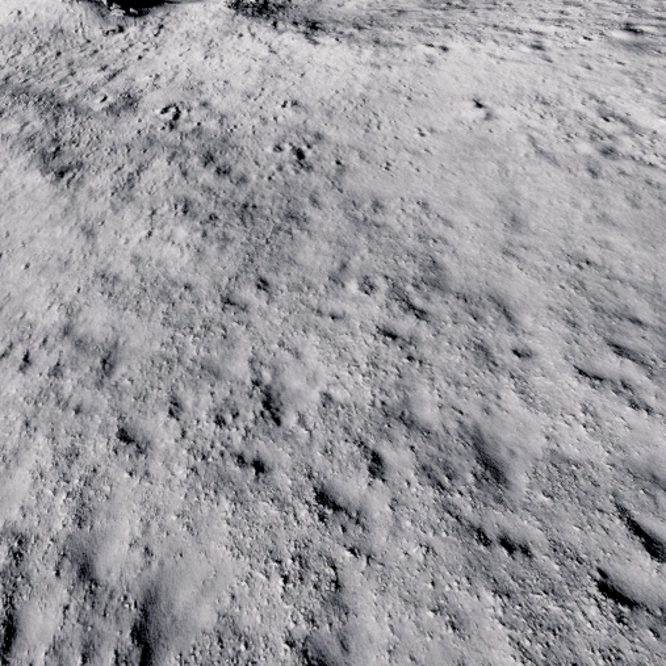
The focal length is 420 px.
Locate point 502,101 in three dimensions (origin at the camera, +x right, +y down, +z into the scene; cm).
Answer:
(720, -984, 1866)

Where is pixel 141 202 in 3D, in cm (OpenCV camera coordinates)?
(-660, -444, 1433)

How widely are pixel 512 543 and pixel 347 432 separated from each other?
3.12 meters

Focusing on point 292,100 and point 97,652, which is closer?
point 97,652

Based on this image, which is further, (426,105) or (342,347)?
(426,105)

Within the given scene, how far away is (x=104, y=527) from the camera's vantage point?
6576 mm

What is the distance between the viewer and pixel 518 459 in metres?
7.29

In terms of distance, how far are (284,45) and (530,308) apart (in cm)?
2557

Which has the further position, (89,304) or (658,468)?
(89,304)

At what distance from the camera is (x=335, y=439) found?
7.67 m

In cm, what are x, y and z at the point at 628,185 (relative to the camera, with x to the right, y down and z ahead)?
(925, -459, 1378)

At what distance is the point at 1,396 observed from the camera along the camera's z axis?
8726mm

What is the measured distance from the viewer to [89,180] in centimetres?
1568

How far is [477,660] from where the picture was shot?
519cm

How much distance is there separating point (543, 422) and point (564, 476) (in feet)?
3.52

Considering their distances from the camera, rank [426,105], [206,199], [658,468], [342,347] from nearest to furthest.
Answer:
[658,468]
[342,347]
[206,199]
[426,105]

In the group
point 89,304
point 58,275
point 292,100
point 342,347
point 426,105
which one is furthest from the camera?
point 292,100

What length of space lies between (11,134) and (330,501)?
22.9m

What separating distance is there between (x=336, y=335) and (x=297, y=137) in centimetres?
1118

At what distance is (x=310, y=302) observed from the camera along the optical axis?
10.4 metres

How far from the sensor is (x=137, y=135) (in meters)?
18.3

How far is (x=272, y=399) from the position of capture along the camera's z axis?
27.5ft

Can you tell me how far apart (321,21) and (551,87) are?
20.1 metres
